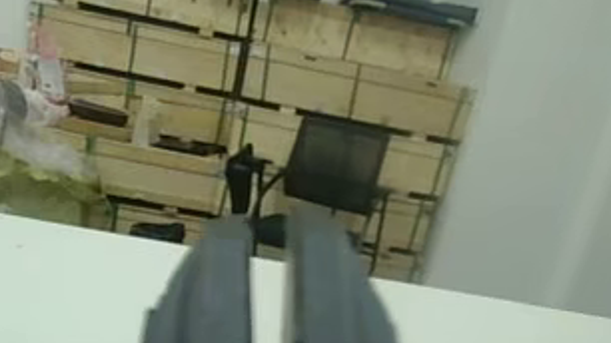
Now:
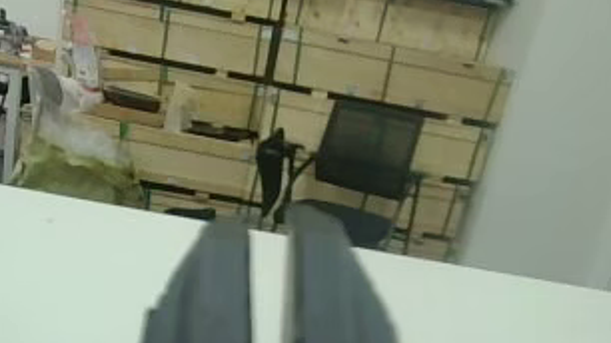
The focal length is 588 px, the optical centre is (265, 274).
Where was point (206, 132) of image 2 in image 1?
[174, 146]
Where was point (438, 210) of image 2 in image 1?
[404, 225]
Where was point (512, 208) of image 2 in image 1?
[475, 223]
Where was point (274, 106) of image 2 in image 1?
[242, 121]
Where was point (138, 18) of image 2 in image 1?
[105, 32]
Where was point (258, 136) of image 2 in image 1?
[227, 151]
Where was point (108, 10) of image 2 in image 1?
[74, 23]
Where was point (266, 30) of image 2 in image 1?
[234, 46]
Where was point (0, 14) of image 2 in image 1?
out of view
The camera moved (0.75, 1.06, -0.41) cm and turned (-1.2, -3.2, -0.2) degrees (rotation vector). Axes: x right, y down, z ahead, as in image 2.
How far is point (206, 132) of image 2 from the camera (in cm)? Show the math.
Match in image 1: (174, 146)
Lens distortion: small
Without the rotation = (174, 146) rotated by (1.2, 3.2, 0.2) degrees = (207, 134)
Shift in y = 134 − 132 = 2 px, too small to triangulate
Estimated depth ≈ 313.2 cm
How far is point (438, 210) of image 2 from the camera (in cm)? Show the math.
Match in image 1: (404, 225)
Lens distortion: small
Without the rotation = (404, 225) rotated by (1.2, 3.2, 0.2) degrees = (440, 212)
Shift in x = 440 − 438 = 2 px, too small to triangulate
Estimated depth ≈ 290.8 cm
